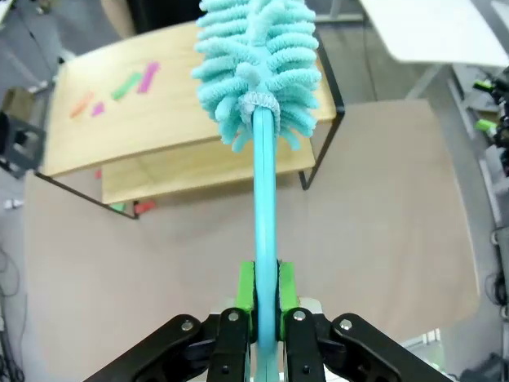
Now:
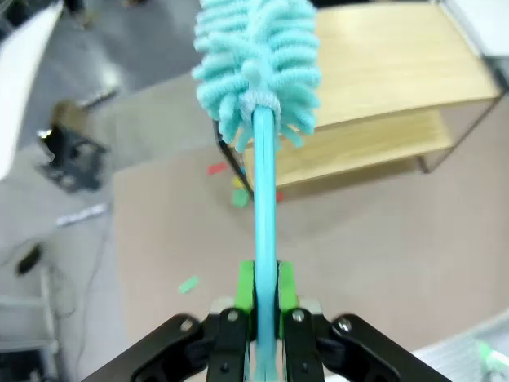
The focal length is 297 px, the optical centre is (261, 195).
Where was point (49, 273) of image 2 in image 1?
out of view
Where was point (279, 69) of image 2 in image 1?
moved
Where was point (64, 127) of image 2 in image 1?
[9, 116]
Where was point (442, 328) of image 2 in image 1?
hidden
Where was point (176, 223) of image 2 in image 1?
[68, 222]
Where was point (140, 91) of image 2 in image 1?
hidden
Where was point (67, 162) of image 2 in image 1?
[11, 149]
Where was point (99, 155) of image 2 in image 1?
[42, 142]
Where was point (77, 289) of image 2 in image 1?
[20, 272]
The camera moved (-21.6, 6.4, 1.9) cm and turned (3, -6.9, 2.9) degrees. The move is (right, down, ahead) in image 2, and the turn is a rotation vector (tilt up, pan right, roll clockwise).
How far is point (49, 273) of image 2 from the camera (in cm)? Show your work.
Match in image 1: out of view, so can't triangulate
Depth by eye ≈ 167.6 cm
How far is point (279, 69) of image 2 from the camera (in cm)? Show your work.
Match in image 1: it moved, so can't triangulate
Depth by eye ≈ 13.0 cm
